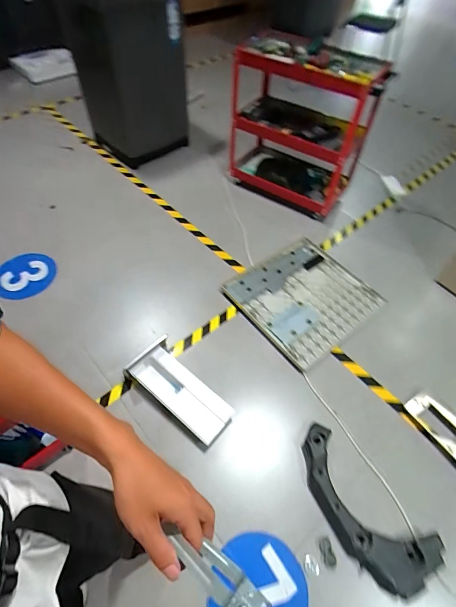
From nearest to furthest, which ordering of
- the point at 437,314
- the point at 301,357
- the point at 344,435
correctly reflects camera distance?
1. the point at 344,435
2. the point at 301,357
3. the point at 437,314

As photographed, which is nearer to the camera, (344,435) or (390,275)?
(344,435)

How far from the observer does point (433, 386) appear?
148.0 cm

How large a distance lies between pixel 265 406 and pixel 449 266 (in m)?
1.134

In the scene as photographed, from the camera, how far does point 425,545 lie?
101.2 cm

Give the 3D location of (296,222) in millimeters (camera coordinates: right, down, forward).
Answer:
(416, -491, 2033)

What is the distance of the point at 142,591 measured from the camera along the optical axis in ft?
3.190

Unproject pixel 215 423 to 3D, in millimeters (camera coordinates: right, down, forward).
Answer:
(-45, 425, 1192)

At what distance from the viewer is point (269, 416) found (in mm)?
1254

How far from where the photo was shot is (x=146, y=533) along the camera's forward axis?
30.6cm

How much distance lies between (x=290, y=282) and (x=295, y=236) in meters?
0.590

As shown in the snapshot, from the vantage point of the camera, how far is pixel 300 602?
3.153 feet

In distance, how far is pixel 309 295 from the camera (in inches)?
61.65

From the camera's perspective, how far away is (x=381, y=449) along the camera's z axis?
126.4cm

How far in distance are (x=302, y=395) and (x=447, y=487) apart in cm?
55.5

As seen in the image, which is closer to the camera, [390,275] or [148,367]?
[148,367]

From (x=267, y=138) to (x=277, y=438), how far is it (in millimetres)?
1450

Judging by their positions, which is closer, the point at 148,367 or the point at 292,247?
the point at 148,367

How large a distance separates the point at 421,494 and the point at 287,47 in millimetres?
1888

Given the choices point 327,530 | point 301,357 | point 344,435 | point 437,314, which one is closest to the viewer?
point 327,530

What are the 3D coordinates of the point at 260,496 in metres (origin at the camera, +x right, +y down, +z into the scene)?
(0.108, 0.639, 1.116)

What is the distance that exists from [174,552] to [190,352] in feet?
3.630

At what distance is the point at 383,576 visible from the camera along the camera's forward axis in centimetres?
95.9
